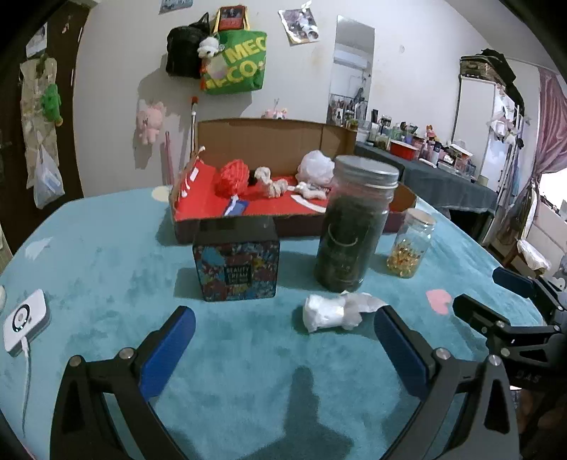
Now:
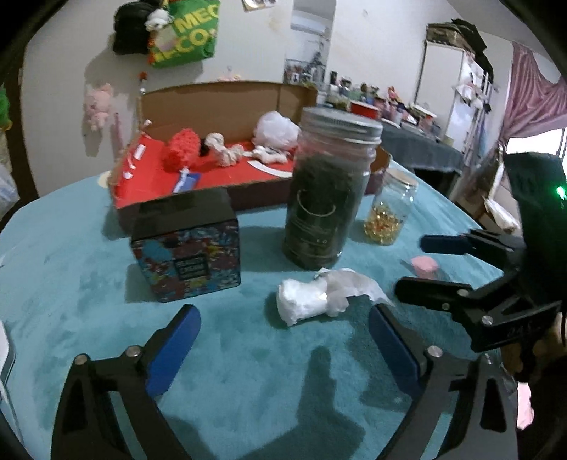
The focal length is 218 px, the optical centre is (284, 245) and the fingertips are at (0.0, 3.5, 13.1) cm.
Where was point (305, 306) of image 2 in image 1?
[325, 316]
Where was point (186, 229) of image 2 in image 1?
[239, 242]
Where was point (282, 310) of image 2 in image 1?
[306, 317]
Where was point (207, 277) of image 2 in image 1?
[249, 285]
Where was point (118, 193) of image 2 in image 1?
[177, 208]
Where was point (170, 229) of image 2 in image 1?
[226, 240]
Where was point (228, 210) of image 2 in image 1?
[273, 232]
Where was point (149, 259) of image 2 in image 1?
[205, 262]
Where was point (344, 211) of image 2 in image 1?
[365, 243]
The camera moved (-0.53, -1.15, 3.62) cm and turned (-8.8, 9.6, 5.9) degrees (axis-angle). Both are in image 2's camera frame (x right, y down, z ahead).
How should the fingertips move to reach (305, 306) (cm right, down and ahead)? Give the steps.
Same point in image 1: (325, 316)
Lens distortion: too large to triangulate
Depth by eye ≈ 13.9 cm
Right of the camera = (x - centre x) · depth / focal length = (305 - 284) · 13.9 / 218 = 1.3 cm
Down from the camera = (y - centre y) · depth / focal length = (306 - 245) · 13.9 / 218 = 3.9 cm
Offset = (right, down, depth) - fingertips = (1.3, 3.9, 13.9) - (0.0, 3.5, 13.1) = (1.3, 0.4, 0.8) cm
Is that point where the fingertips would close? maybe
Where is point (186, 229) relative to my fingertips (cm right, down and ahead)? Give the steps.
Same point in image 1: (239, 242)
Lens distortion: too large to triangulate
Depth by eye ≈ 11.4 cm
Right of the camera ≈ -5.5 cm
Down from the camera ≈ -0.9 cm
Offset = (right, down, depth) - fingertips = (-5.5, -0.9, 11.4) - (0.0, 3.5, 13.1) = (-5.5, -4.4, -1.7) cm
Is that point where the fingertips would close? no
